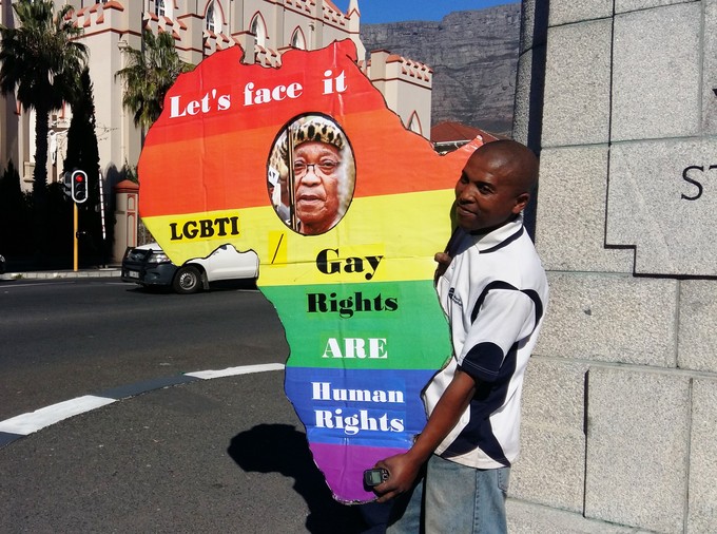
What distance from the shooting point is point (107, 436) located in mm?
5426

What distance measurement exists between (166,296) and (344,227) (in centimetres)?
1409

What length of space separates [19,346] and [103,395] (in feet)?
9.96

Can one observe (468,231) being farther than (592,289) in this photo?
No

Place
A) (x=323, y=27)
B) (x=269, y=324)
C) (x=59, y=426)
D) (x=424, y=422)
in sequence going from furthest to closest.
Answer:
1. (x=323, y=27)
2. (x=269, y=324)
3. (x=59, y=426)
4. (x=424, y=422)

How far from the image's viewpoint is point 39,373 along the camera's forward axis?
7.66 m

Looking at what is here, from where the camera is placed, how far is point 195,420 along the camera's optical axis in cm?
591

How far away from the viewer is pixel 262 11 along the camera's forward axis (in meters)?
43.1

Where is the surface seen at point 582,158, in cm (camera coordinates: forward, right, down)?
(332, 99, -48)

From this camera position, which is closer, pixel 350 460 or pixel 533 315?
pixel 533 315

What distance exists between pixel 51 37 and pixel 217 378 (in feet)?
74.9

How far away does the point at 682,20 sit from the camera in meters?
3.14

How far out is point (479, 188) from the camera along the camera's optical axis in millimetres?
2109

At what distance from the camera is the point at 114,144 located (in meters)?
32.2

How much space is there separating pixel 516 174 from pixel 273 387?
5.38m

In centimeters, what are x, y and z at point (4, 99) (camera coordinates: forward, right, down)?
(3169, -1490, -704)

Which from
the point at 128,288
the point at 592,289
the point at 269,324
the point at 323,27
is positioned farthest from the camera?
the point at 323,27

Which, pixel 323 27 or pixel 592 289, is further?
pixel 323 27

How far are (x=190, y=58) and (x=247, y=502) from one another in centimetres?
3256

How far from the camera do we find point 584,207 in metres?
3.30

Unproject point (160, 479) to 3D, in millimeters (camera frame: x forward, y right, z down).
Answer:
(4582, -1204, 1294)

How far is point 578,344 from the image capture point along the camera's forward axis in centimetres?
327

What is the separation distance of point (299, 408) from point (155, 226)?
930mm
